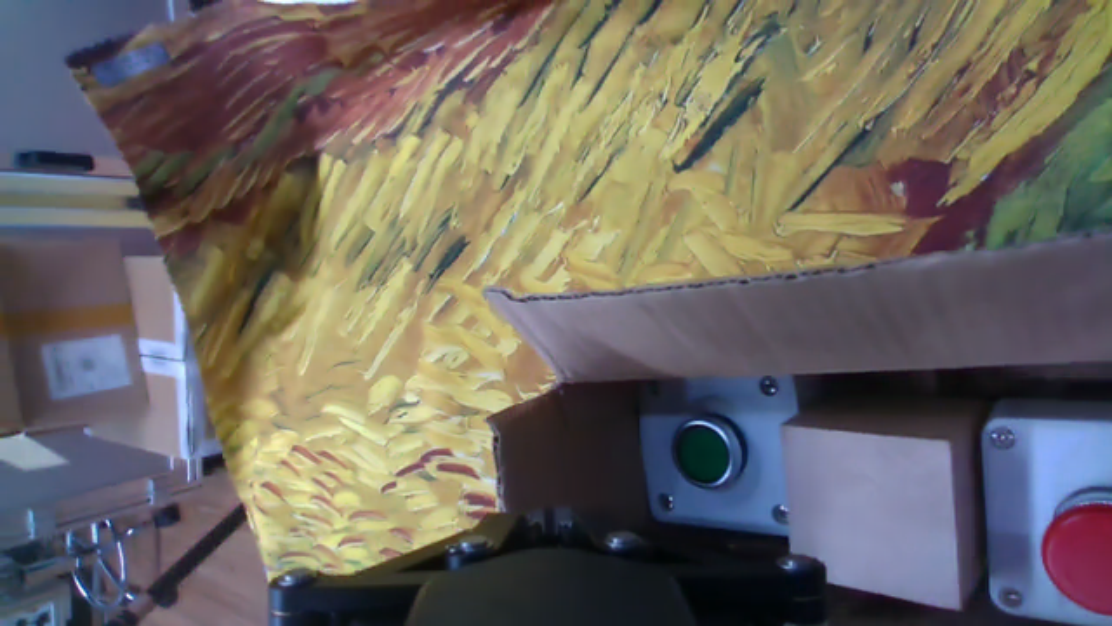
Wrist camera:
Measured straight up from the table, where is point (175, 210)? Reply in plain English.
It's 9 cm up.
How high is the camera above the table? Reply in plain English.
The camera is at 38 cm.
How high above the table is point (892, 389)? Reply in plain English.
Its height is 4 cm.
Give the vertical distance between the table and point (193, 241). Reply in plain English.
Its height is 8 cm.
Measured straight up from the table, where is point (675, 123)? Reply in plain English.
It's 0 cm up.
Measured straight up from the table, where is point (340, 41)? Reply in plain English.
It's 4 cm up.
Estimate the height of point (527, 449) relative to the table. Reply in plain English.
Its height is 17 cm.
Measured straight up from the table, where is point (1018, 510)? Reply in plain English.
Its height is 8 cm.
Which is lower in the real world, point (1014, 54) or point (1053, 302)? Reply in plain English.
Point (1014, 54) is lower.
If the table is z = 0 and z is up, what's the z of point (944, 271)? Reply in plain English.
Its height is 18 cm.
